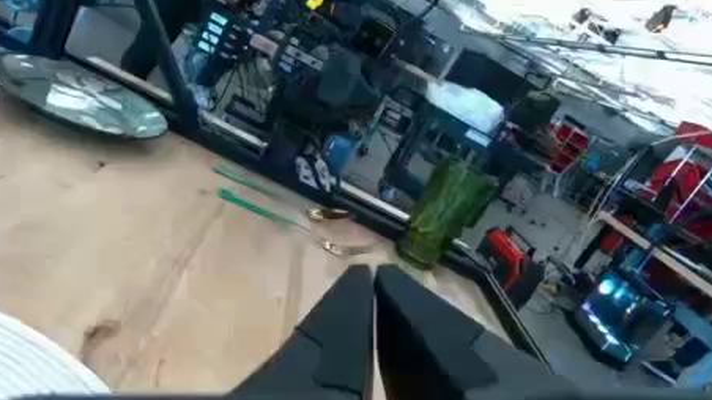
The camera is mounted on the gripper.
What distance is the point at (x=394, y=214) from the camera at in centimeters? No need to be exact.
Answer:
83 centimeters
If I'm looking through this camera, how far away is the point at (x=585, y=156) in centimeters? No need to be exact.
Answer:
389 centimeters
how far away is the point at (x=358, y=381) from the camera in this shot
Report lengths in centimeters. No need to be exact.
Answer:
6 centimeters
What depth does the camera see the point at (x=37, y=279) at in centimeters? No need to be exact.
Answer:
31 centimeters
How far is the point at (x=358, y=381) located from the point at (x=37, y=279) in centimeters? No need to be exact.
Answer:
32 centimeters
